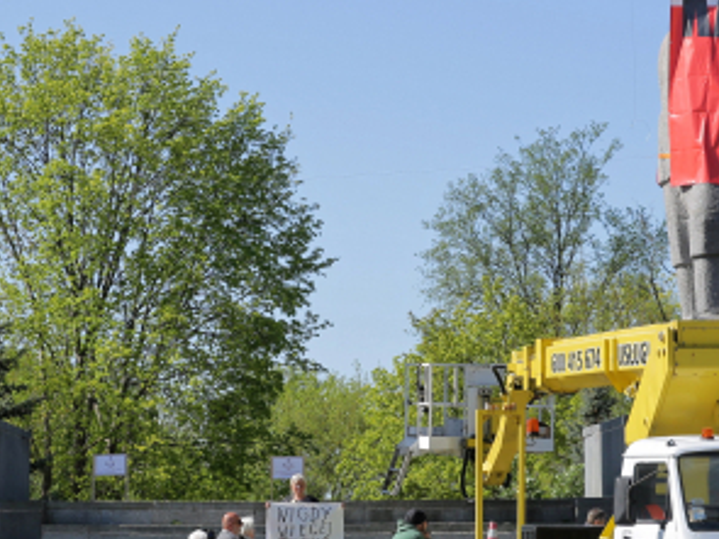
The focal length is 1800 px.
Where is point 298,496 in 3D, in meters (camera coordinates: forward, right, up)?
(23.12, -0.78, -2.90)

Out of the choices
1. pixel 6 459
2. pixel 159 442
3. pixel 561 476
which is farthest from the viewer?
pixel 561 476

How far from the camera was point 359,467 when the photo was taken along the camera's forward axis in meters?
64.9

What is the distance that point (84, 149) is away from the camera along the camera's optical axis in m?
45.0

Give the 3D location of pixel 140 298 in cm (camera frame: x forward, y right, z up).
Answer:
(4409, -539, -72)

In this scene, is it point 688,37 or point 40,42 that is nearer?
point 688,37

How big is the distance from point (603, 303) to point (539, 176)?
4729 millimetres

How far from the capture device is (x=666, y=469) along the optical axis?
15.3 meters

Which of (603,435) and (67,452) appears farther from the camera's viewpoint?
(67,452)

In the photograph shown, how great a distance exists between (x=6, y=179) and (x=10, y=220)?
105cm

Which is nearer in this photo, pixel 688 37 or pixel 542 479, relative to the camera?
pixel 688 37

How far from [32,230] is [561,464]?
1974cm

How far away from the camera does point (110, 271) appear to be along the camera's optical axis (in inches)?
1744

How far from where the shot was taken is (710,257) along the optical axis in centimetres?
2485

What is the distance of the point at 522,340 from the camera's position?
56.1m

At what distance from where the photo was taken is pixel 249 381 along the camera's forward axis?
44246 millimetres

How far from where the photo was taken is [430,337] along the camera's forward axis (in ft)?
190

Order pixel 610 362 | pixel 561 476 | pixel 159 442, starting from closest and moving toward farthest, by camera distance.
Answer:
pixel 610 362 < pixel 159 442 < pixel 561 476

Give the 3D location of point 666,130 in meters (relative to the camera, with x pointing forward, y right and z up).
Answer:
(25.39, 4.33, 1.96)

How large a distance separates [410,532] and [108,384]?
2381cm

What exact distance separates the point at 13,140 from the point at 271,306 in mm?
7800

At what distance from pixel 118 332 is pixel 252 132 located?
664 centimetres

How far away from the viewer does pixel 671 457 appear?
1520 centimetres
